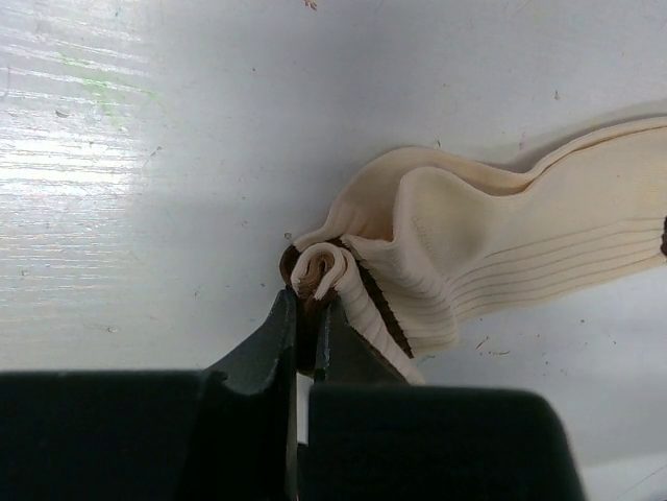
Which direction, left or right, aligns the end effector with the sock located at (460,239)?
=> right
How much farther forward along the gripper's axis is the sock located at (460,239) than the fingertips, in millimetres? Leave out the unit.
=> 25
